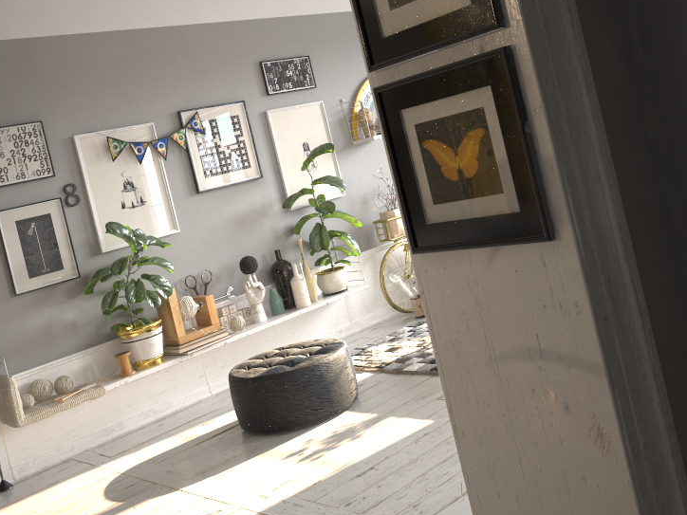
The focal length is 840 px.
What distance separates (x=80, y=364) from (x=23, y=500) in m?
0.94

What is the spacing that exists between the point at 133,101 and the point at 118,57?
0.32 metres

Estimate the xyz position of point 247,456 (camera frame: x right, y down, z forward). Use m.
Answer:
(-0.50, 1.03, 4.55)

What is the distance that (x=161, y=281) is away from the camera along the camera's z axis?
18.1ft

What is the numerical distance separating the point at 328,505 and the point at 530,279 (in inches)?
92.4

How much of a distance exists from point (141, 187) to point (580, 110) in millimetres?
4642

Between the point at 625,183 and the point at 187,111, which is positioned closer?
the point at 625,183

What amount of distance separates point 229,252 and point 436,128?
15.4 ft

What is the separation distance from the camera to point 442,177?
5.45 ft

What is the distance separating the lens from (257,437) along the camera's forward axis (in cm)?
482

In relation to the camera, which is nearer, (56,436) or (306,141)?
(56,436)

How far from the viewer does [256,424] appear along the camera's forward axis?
480 centimetres

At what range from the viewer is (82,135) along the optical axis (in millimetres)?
5512

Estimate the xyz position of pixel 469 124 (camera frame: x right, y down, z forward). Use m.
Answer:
(0.24, -0.25, 1.58)

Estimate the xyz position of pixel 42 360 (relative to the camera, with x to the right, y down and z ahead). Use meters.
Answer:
(-1.85, 0.63, 5.33)

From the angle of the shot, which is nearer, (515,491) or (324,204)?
(515,491)

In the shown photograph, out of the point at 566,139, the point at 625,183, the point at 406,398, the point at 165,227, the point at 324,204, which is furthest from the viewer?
the point at 324,204

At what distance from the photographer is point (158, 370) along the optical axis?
18.0 ft

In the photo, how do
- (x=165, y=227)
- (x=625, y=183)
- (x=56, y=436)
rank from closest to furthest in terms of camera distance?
(x=625, y=183)
(x=56, y=436)
(x=165, y=227)

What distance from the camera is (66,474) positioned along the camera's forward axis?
5044 mm

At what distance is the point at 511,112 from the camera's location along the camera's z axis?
4.90ft

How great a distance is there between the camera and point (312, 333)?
21.8 feet

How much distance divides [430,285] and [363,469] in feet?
7.73
